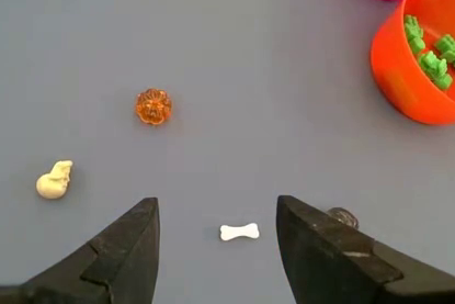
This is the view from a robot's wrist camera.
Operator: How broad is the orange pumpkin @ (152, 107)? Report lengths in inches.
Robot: 0.9 in
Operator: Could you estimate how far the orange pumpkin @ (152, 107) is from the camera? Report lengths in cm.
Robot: 22.8 cm
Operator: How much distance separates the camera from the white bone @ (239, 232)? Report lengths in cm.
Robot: 22.2 cm
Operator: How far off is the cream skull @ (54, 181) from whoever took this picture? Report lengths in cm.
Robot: 19.8 cm
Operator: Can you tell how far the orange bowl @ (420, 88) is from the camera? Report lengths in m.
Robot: 0.249 m
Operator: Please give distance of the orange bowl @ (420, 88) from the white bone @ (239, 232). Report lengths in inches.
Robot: 6.5 in
